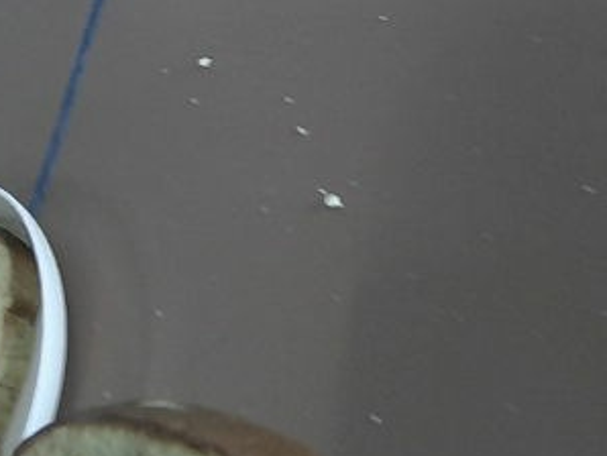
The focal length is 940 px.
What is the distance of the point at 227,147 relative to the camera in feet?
1.379

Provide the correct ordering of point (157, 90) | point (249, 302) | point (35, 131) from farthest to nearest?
point (35, 131) > point (157, 90) > point (249, 302)

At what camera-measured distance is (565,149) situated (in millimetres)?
314

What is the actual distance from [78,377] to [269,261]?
12.5cm

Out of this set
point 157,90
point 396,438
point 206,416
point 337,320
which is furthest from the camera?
point 157,90

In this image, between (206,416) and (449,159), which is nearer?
(206,416)

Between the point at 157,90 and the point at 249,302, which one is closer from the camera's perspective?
the point at 249,302

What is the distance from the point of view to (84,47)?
516 millimetres

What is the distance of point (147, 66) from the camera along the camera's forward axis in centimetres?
47.3

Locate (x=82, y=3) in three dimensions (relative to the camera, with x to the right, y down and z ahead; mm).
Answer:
(-126, -128, 527)

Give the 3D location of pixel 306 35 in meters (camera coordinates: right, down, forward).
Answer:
(0.001, -0.083, 0.404)

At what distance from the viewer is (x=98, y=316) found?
45.0 cm

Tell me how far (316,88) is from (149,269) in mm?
117

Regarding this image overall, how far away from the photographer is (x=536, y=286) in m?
0.310

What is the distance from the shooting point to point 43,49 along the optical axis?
542 millimetres

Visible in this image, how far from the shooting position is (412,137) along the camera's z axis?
356 mm

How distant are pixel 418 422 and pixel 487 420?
0.086 feet

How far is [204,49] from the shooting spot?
17.57 inches

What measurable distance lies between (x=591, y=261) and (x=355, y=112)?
118 mm

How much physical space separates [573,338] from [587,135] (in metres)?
0.066

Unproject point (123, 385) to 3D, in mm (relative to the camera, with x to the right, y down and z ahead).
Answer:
(-81, 71, 426)

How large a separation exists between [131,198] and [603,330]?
0.244 metres

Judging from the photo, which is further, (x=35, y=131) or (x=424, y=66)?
(x=35, y=131)
